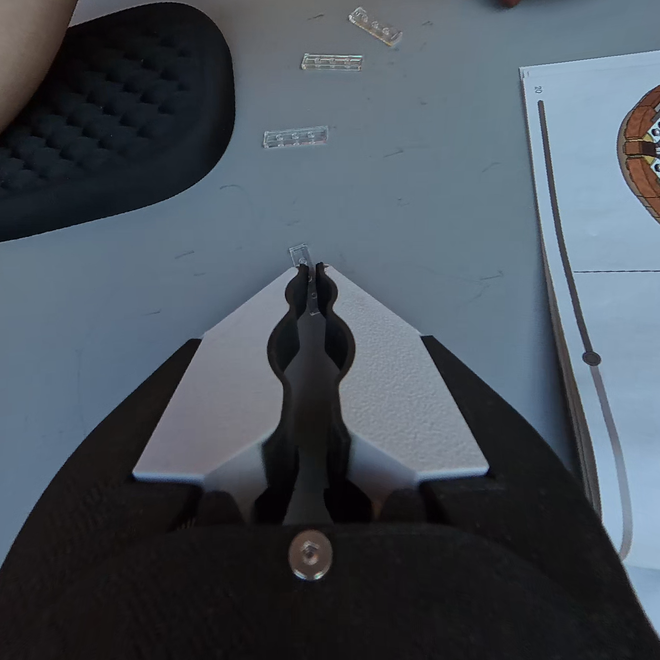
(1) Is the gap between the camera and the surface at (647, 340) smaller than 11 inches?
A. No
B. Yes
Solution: B. Yes
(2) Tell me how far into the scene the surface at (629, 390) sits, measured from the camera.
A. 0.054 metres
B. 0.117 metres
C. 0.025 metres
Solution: B. 0.117 metres
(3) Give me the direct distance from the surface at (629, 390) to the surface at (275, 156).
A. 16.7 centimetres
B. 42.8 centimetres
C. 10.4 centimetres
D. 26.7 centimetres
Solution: A. 16.7 centimetres
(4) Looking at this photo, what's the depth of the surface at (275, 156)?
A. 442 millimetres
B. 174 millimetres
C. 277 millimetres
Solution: B. 174 millimetres
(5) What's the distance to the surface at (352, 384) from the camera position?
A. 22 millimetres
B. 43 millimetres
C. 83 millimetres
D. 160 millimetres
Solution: C. 83 millimetres
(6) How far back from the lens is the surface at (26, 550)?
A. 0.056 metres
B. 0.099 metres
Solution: A. 0.056 metres
